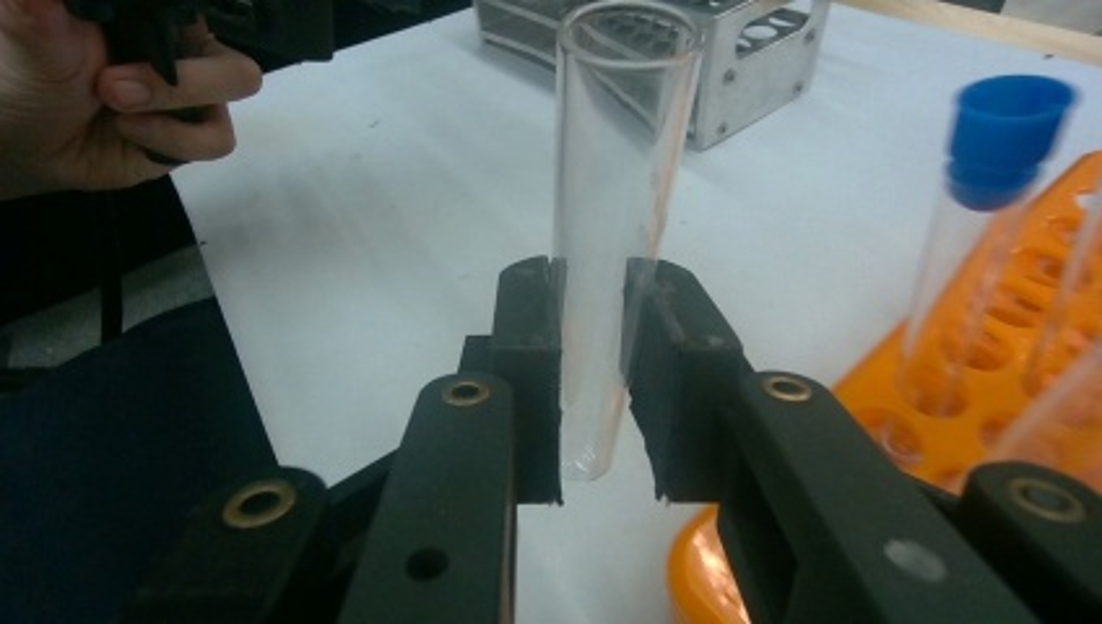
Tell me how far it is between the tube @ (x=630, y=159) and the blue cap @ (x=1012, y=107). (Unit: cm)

Roughly 7.3 cm in a straight line.

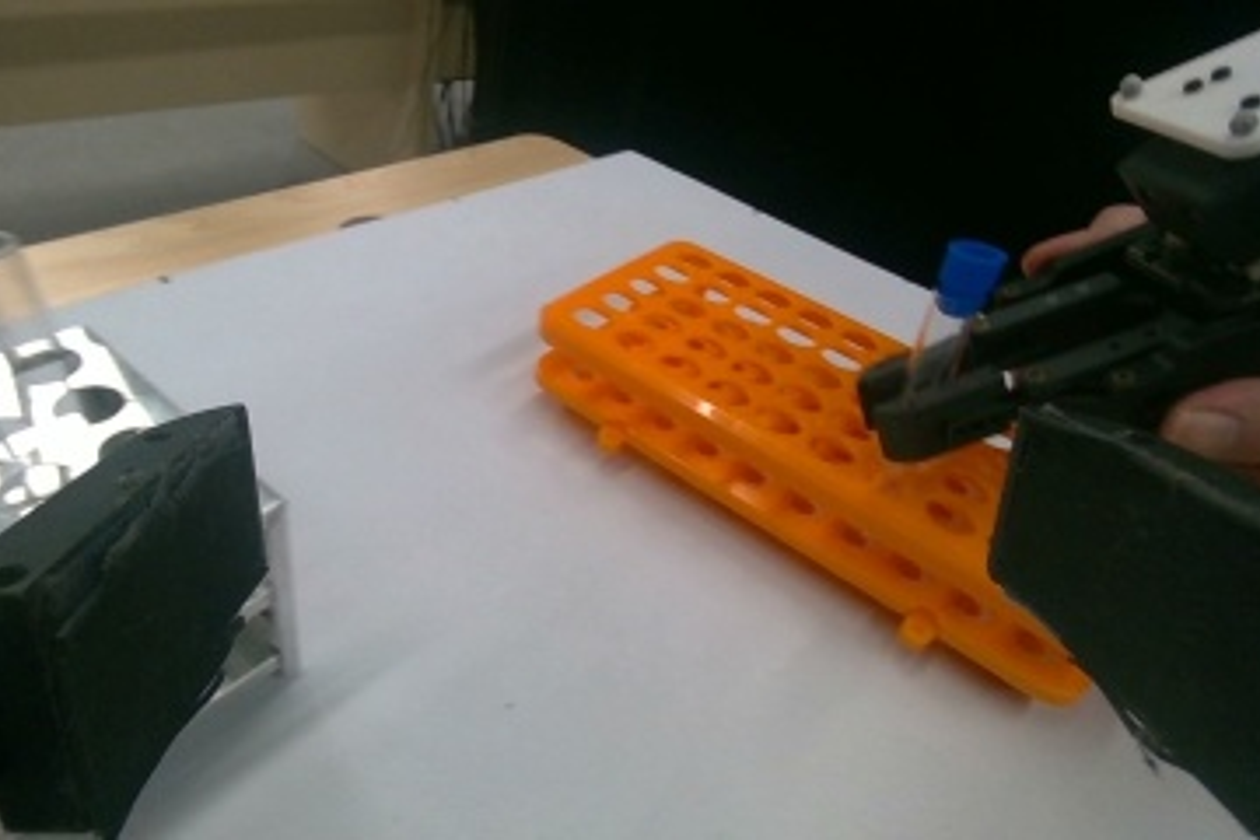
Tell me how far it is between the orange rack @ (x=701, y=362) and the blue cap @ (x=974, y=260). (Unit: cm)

Roughly 10.9 cm in a straight line.

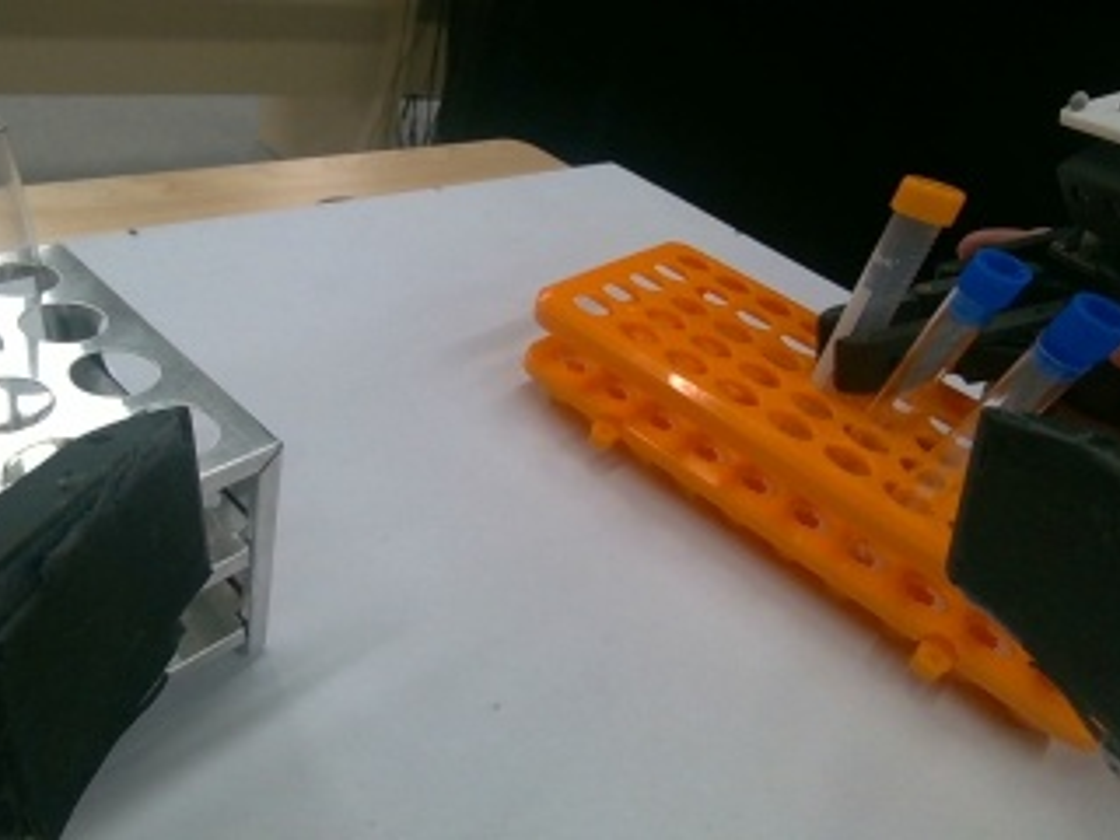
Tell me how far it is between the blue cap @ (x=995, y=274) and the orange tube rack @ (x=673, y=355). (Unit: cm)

Roughly 11.1 cm in a straight line.

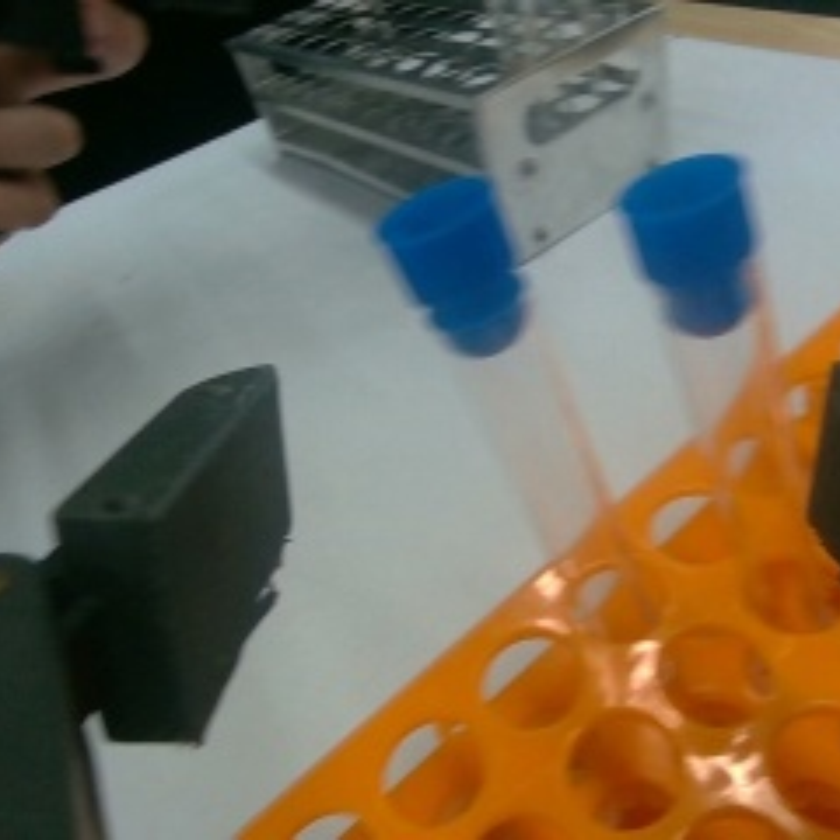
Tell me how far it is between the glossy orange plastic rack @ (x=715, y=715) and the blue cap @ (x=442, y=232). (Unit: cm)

Roughly 9.4 cm in a straight line.

